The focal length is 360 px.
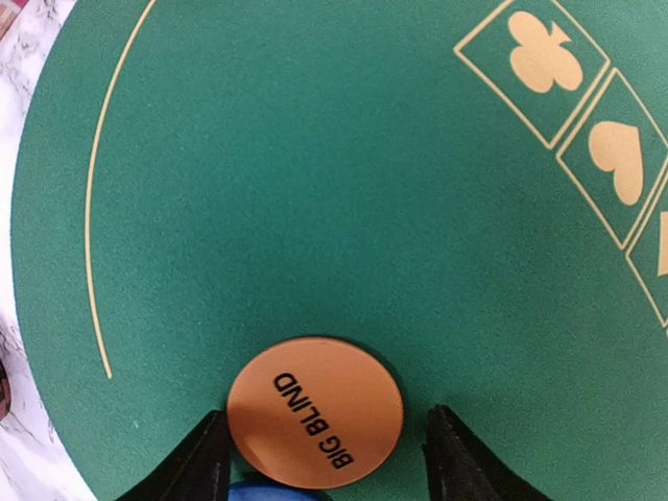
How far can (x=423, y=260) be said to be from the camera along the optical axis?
9.4cm

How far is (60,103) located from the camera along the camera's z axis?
0.091m

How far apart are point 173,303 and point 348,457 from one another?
0.065 meters

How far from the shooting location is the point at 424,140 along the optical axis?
9.3 cm

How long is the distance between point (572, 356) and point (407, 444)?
0.061m

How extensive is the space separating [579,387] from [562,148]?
8.1cm

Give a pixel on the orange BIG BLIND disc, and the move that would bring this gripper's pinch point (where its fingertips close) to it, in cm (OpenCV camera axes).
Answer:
[315, 413], offset (-0.4, -0.8, -0.5)

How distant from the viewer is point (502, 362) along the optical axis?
9.5 cm

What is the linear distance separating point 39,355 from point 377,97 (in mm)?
137

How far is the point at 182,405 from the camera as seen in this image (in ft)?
0.309

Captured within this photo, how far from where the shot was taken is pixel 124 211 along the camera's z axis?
9.2 centimetres

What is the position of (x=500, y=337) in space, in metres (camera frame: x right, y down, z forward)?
(0.051, 0.026, 0.095)

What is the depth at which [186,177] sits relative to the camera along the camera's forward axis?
0.303 ft

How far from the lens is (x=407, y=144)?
0.093 meters

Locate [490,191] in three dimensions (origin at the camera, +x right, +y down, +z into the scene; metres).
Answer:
(0.047, -0.016, 0.094)
